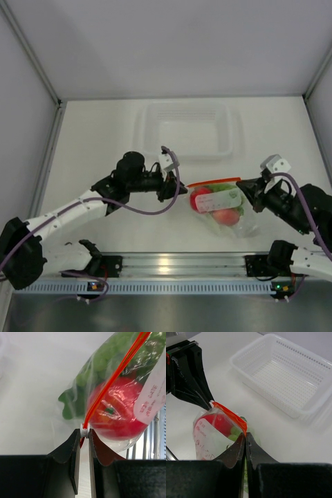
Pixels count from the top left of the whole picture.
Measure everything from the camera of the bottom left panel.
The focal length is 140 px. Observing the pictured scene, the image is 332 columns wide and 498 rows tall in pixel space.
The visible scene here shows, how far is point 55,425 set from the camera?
0.325 m

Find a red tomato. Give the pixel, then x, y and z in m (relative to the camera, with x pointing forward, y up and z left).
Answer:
[119, 415], at (0.134, 0.000, -0.037)

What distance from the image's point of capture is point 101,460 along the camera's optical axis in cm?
7.2

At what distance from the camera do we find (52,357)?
0.401 meters

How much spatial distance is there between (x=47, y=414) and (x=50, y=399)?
1.64 inches

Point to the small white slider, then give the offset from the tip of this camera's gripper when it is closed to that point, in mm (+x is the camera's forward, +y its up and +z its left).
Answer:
[84, 430], offset (-17, 5, 0)

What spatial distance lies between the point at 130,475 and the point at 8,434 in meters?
0.316

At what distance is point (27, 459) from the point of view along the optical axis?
34mm

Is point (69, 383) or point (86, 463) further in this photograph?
point (69, 383)

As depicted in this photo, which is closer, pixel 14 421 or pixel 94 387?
pixel 94 387

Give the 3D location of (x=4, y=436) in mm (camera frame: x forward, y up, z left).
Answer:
(290, -46, 170)

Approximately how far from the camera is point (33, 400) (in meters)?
0.336

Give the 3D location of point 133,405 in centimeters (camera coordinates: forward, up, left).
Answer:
(13.1, 0.9, -4.8)

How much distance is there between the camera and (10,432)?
29.6 centimetres

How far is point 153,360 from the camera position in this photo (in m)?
0.132

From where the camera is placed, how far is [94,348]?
1.486 ft

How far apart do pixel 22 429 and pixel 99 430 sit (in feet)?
0.723

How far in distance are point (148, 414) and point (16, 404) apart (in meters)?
0.295
